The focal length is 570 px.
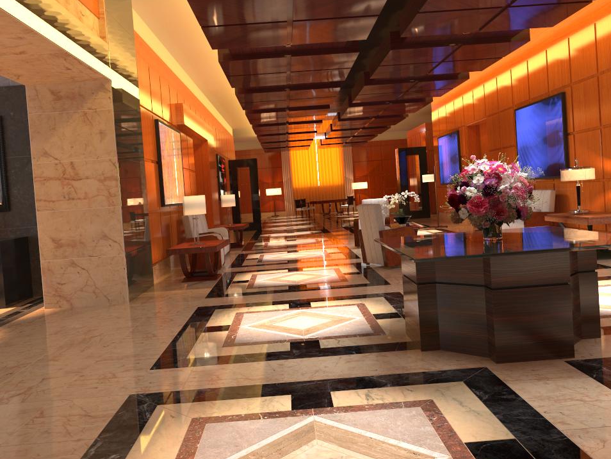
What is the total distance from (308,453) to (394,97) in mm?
11677

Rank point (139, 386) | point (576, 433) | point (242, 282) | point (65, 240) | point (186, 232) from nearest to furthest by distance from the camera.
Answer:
point (576, 433)
point (139, 386)
point (65, 240)
point (242, 282)
point (186, 232)

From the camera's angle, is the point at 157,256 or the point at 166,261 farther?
the point at 166,261

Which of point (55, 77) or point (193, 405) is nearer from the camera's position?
point (193, 405)

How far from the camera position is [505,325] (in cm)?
375

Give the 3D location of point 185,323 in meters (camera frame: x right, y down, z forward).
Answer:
(-1.19, 0.93, 5.62)

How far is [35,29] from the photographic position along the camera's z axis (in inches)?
186

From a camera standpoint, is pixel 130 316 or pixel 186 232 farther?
pixel 186 232

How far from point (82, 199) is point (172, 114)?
4399mm

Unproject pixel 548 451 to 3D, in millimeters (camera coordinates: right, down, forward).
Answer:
(1064, 971, 2538)

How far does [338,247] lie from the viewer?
472 inches

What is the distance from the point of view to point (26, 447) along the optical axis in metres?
2.95

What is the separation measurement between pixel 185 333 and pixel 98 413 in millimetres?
1867

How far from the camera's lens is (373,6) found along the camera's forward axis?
6.45m

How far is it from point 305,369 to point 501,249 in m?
1.54

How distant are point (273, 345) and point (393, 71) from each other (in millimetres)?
7094

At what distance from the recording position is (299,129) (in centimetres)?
1876

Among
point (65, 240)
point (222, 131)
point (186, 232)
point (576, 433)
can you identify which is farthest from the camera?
point (222, 131)

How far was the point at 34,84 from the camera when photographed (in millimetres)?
6780

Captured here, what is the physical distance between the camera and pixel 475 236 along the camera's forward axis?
15.5 feet

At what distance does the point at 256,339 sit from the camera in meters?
4.81

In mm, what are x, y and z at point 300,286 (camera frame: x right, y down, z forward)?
(-63, 734, 7311)

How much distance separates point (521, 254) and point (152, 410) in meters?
2.43
